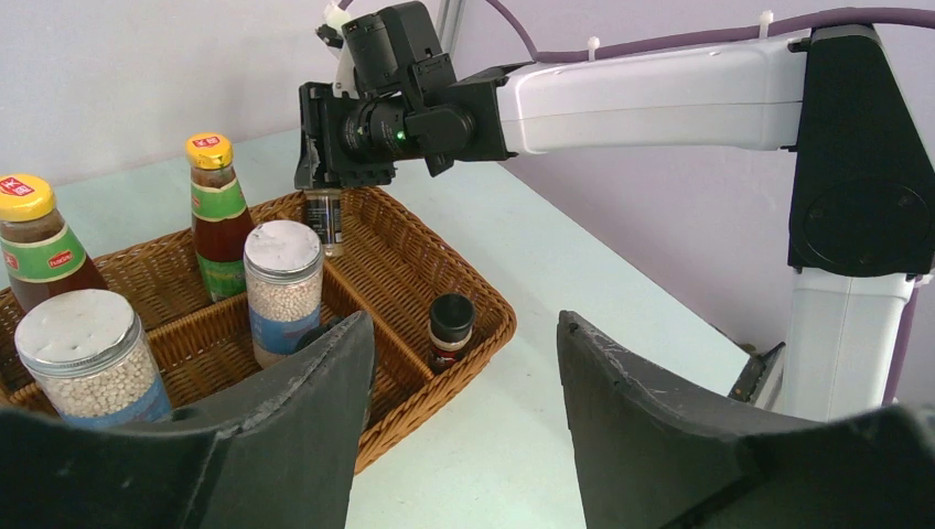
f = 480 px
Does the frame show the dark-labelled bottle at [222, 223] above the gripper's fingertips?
Yes.

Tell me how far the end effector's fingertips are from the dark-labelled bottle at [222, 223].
I estimate 0.325 m.

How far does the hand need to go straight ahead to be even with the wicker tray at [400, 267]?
0.287 m ahead.

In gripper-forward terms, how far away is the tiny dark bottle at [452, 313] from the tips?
Close to 0.150 m.

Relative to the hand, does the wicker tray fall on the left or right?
Left for the wicker tray.

